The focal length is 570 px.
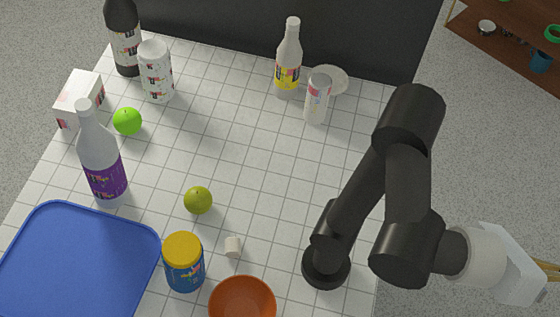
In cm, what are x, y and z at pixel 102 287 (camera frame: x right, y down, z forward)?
(-34.4, 25.1, 110.2)

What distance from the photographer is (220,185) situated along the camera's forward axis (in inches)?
49.42

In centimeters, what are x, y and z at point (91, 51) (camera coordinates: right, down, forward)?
(-83.1, -47.2, 248.9)

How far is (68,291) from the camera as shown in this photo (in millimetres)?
1093

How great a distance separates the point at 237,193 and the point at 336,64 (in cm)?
46.3

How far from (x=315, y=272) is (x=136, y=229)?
378 mm

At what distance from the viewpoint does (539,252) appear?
2.083 meters

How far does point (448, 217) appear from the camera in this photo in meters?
2.139

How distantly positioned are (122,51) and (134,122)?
189 millimetres

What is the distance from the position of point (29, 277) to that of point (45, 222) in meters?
0.120

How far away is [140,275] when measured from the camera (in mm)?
1122

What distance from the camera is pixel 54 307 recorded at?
1074 mm

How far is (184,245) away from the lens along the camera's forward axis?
102.7 centimetres

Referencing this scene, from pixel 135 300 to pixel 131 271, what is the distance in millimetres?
60

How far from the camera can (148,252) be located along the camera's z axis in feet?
3.777

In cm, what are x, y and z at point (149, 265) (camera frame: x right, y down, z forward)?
(-26.0, 21.3, 113.6)

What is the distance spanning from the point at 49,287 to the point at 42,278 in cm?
2.4

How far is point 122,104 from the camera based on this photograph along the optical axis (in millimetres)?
1364
